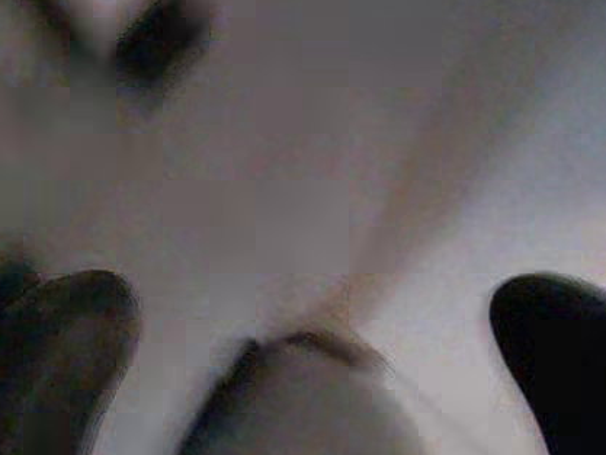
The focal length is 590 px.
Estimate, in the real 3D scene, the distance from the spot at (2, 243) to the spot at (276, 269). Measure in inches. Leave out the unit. 11.3
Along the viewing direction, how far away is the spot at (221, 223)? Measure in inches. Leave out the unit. 23.7
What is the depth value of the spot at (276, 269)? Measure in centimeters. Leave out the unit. 60.2
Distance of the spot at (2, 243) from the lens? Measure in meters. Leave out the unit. 0.588
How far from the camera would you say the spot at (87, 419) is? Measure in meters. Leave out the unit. 0.083
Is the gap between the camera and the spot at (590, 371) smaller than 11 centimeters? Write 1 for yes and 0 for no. 1
